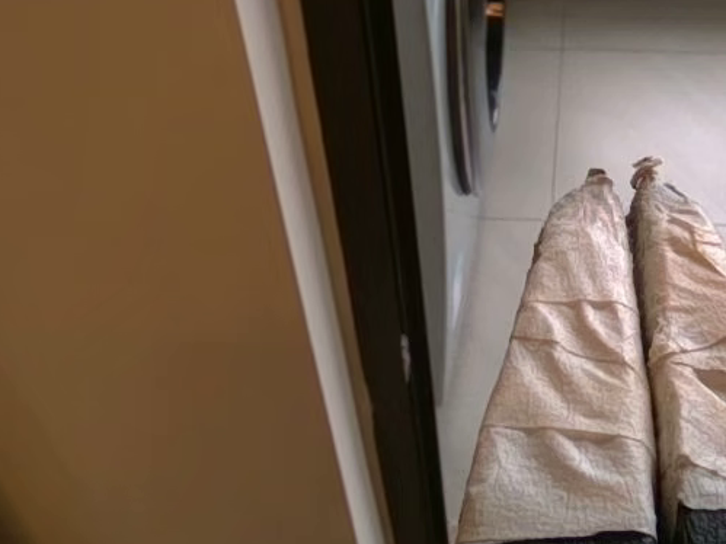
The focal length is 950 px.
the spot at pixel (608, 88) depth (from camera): 77.8 inches
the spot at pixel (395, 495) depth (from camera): 34.5 inches
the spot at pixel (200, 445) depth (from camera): 28.9 inches
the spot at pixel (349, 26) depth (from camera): 22.5 inches
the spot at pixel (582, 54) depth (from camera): 82.0 inches
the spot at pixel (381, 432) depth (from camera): 32.3 inches
